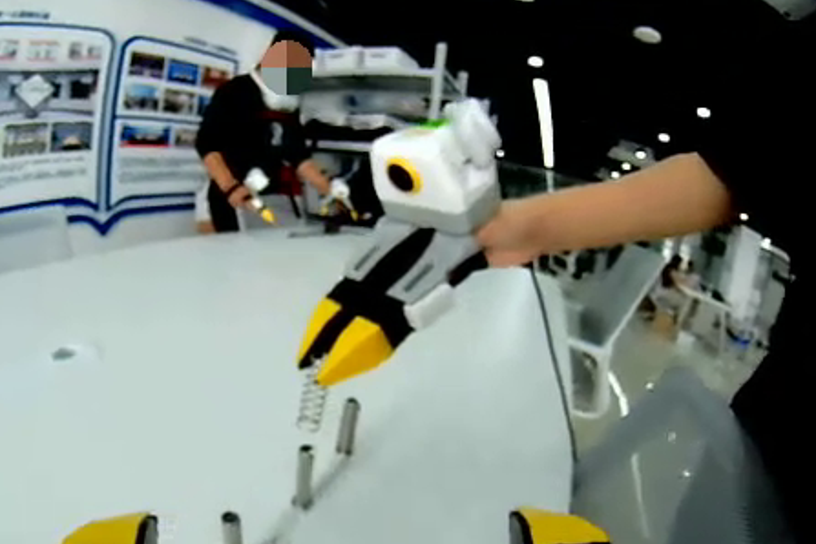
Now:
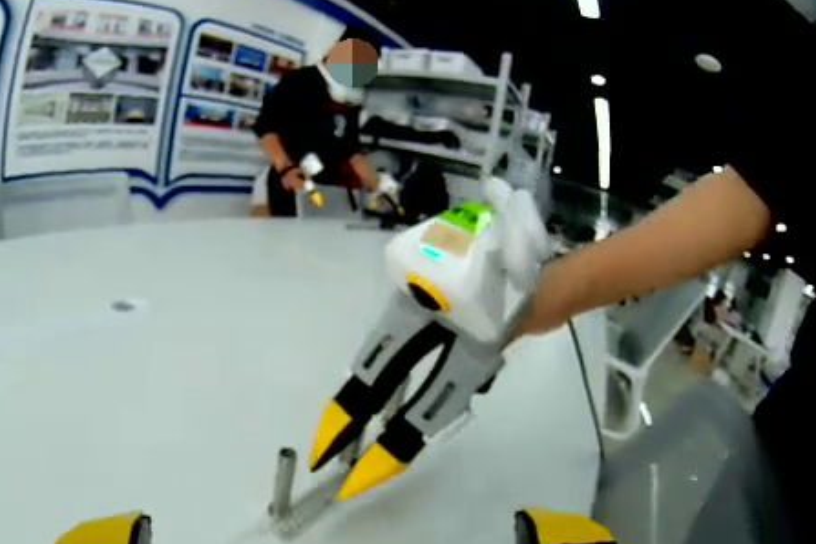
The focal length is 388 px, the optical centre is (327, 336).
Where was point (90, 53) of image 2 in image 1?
[22, 82]
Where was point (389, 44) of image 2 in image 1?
[322, 45]
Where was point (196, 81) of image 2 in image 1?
[129, 101]
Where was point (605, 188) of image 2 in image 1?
[550, 167]
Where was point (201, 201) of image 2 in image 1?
[144, 223]
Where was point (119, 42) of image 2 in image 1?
[51, 69]
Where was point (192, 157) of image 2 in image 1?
[131, 179]
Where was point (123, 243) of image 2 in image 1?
[65, 281]
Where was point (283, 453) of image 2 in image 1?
[226, 518]
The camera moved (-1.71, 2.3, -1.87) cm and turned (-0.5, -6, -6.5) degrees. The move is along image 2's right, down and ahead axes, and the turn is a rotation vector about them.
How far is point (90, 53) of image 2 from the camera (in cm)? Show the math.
Match in image 1: (22, 82)
Lens distortion: too large to triangulate
Estimated depth: about 131.5 cm
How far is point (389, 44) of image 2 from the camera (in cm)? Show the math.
Match in image 1: (322, 45)
Lens distortion: too large to triangulate
Estimated depth: about 281.4 cm
